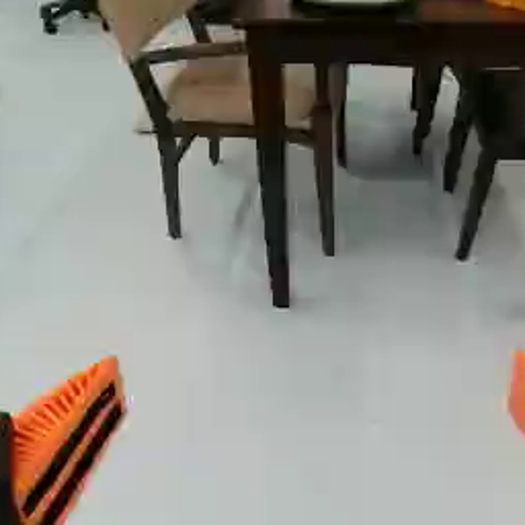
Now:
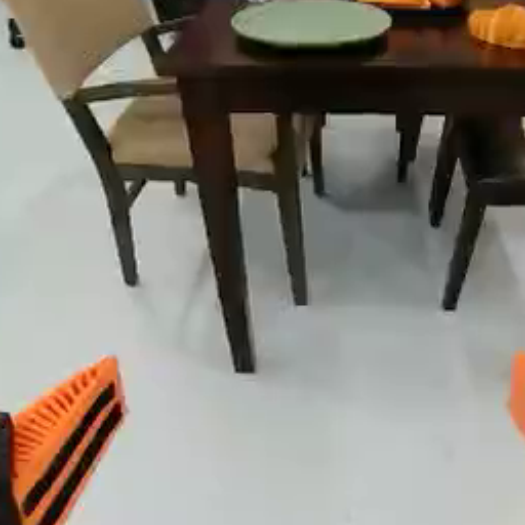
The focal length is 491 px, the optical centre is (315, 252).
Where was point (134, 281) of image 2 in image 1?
[177, 234]
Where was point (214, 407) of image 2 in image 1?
[256, 334]
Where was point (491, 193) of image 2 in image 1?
[502, 148]
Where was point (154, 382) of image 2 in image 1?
[202, 314]
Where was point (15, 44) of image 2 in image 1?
[49, 29]
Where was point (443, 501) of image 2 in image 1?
[459, 408]
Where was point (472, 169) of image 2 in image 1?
[485, 127]
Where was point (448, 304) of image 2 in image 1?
[460, 254]
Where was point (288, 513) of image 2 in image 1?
[324, 415]
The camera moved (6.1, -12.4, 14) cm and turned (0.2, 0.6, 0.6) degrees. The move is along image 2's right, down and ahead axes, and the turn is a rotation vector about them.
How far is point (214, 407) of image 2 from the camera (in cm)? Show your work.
Same point in image 1: (256, 334)
Lens distortion: small
Without the rotation = (256, 334) rotated by (-0.2, -0.6, -0.6) degrees = (252, 337)
Disparity in y = 337 - 407 = -70 px
Pixels from centre = 337 - 252 = 85 px
Depth = (focal length × move down - pixels from centre × move ahead) / disparity = (491 × (-12.4) - 85 × 14) / (-70) = (-6088.4 - 1190) / (-70) = -7278.4 / (-70) = 104.0 cm
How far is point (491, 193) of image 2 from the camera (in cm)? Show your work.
Same point in image 1: (502, 148)
Lens distortion: small
Without the rotation = (502, 148) rotated by (-0.2, -0.6, -0.6) degrees = (495, 148)
Disparity in y = 148 - 193 = -45 px
Pixels from centre = 148 - 252 = -104 px
Depth = (focal length × move down - pixels from centre × move ahead) / disparity = (491 × (-12.4) - (-104) × 14) / (-45) = (-6088.4 - (-1456)) / (-45) = -4632.4 / (-45) = 102.9 cm
